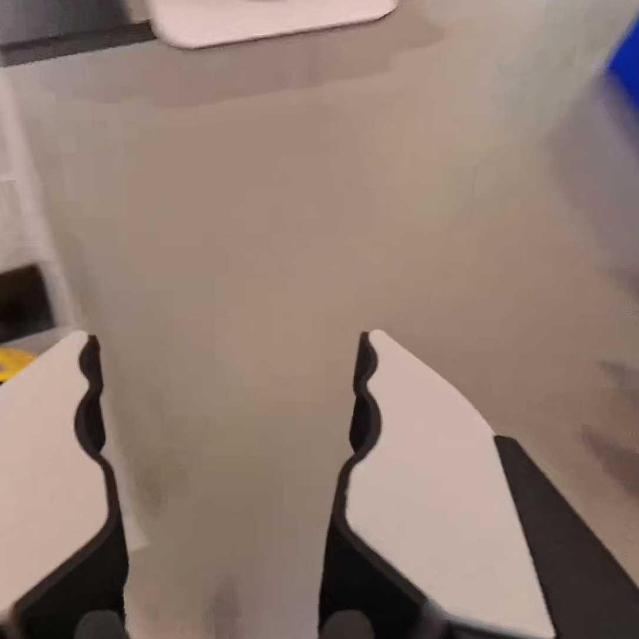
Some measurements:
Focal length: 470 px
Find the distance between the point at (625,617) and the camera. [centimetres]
~6.5 cm.

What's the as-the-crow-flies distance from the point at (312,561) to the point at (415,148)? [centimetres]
~33.1 cm.

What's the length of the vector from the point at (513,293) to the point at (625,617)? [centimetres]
~34.2 cm.

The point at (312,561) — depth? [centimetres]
~27.1 cm.

